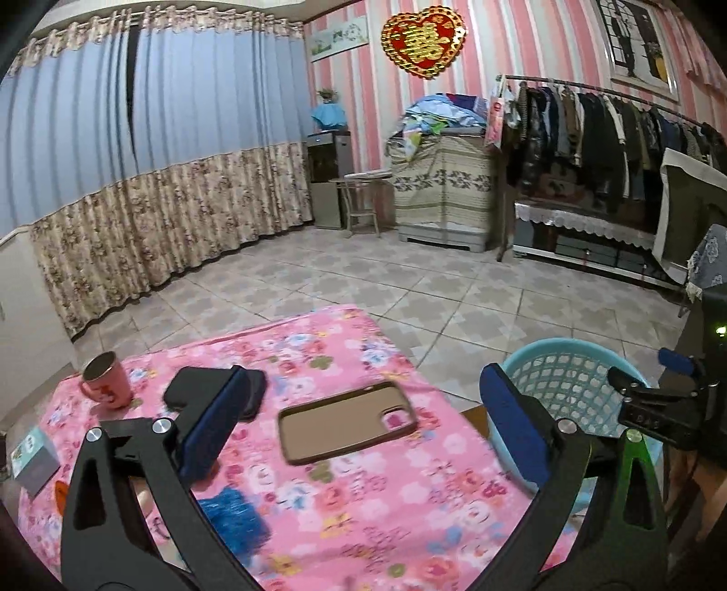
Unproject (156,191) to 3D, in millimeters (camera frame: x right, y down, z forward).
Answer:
(-1657, -782, 1702)

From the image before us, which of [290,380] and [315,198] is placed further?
[315,198]

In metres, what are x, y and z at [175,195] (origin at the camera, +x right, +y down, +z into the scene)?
(-1.556, -0.777, 1.851)

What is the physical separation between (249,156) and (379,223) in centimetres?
143.8

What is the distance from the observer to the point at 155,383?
0.335 metres

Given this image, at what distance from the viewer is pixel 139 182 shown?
5.009ft

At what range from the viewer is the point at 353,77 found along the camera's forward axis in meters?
2.283

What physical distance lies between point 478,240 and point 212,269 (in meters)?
2.159

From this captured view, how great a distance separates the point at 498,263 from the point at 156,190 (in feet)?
8.719

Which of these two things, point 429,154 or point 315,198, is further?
point 315,198

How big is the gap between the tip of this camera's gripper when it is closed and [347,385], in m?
0.218

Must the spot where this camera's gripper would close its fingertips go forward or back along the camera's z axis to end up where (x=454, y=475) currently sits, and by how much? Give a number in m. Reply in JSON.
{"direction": "forward", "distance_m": 0.081}

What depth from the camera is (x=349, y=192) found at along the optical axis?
2.674 meters

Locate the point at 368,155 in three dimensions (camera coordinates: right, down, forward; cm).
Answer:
(5.4, -135.9, 262.9)

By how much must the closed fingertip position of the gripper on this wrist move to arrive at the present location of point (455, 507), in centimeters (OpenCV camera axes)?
(8.0, 15.4, 4.9)

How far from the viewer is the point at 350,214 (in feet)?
8.196

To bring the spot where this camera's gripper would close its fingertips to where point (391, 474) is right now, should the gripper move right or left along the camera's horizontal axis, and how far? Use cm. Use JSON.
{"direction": "right", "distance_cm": 2.6}

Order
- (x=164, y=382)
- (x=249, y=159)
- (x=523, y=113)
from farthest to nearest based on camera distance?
1. (x=249, y=159)
2. (x=523, y=113)
3. (x=164, y=382)

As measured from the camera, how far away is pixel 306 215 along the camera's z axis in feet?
9.863

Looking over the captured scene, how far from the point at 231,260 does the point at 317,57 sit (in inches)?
96.00

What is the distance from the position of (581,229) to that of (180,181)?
10.101 ft

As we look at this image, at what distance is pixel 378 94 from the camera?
2.252 meters

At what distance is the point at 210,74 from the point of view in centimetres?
168.5

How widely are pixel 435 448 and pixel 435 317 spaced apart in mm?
1073

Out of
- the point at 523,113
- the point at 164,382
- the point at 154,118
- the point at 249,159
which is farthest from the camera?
the point at 249,159

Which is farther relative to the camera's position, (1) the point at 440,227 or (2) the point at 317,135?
(2) the point at 317,135

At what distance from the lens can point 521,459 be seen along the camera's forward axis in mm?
67
